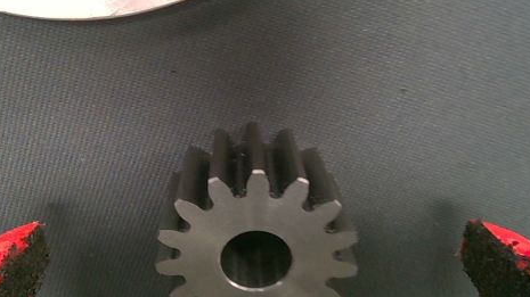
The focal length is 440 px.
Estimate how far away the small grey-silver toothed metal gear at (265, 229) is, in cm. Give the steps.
Real size: about 3.9 cm
Edge pixels: (162, 226), (355, 232)
Size in pixels = sqrt((355 - 162)^2 + (232 - 226)^2) = 193 px
Distance = focal length * real size / size in pixels = 440 * 3.9 / 193 = 8.9 cm
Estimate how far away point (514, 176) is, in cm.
10.7
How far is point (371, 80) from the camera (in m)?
0.10
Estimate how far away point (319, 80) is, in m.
0.10
